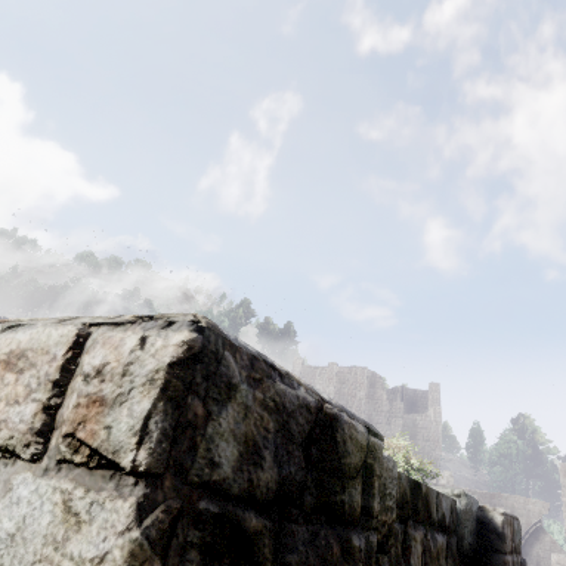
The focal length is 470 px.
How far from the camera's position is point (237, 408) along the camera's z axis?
4.15 feet

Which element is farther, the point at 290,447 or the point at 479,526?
the point at 479,526

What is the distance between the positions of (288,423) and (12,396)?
731mm

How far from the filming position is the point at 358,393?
65335 millimetres

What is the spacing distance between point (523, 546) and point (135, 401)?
4523 centimetres

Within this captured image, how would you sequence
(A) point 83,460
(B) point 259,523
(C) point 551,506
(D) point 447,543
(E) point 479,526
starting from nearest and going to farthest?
(A) point 83,460, (B) point 259,523, (D) point 447,543, (E) point 479,526, (C) point 551,506

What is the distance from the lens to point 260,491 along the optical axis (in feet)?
4.38

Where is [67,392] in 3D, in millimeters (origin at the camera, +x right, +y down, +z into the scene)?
(-511, 254, 1267)

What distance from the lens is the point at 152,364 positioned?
45.9 inches

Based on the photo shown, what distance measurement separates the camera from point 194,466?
3.72 feet

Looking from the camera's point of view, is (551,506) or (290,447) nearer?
(290,447)

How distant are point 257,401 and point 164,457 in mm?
325

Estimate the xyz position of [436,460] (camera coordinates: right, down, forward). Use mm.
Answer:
(19248, 21377, 59991)

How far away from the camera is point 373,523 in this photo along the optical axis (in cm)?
194

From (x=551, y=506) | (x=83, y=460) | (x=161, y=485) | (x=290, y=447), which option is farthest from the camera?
(x=551, y=506)

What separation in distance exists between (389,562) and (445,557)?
1.34 meters

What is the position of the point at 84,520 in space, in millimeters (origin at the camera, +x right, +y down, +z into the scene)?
(-379, 459, 1067)

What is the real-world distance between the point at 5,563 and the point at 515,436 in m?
83.5

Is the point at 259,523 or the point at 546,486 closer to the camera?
the point at 259,523

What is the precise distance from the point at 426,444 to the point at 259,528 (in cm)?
6563

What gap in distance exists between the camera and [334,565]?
1656 mm

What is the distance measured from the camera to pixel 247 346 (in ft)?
4.45

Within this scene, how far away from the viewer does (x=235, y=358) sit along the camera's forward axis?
127cm
